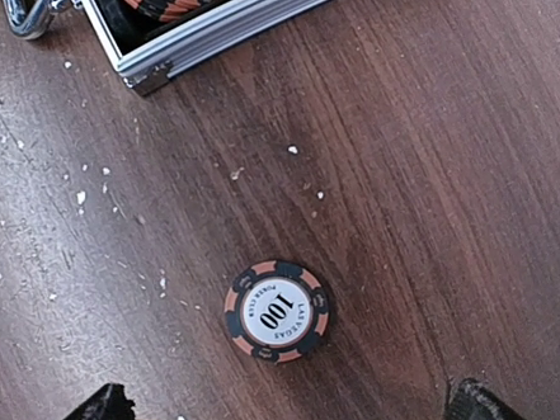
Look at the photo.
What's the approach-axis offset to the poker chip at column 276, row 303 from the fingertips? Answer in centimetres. Around 6.6 cm forward.
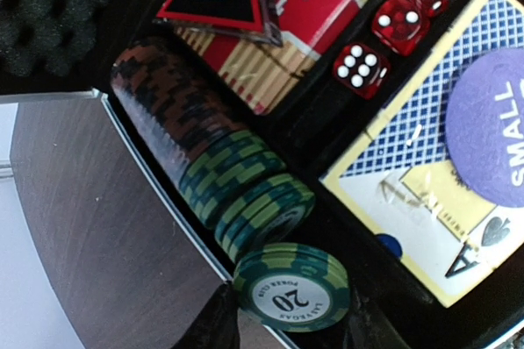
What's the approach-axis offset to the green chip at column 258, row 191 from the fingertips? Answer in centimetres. Around 1.7 cm forward.
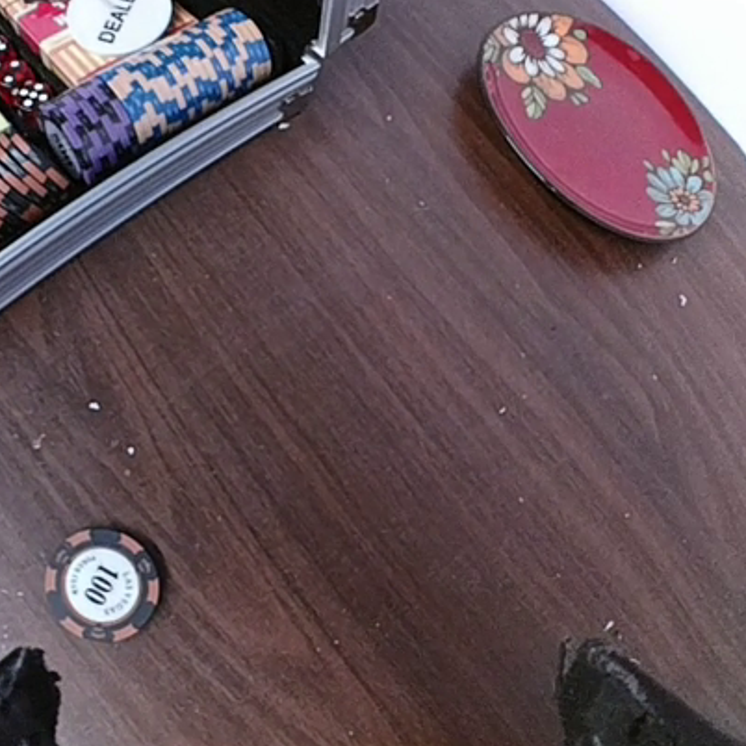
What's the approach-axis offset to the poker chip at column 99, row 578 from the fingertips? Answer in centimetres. Around 8.8 cm forward.
